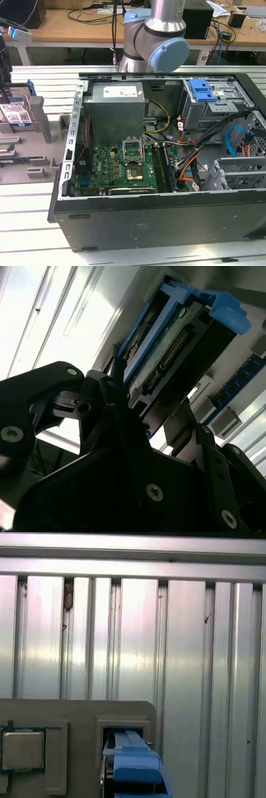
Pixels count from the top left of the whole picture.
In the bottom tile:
From where the picture was taken, the processor chip at (23, 750) is about 10.2 inches away.
The real-world width of the processor chip at (23, 750) is close to 1.3 inches.
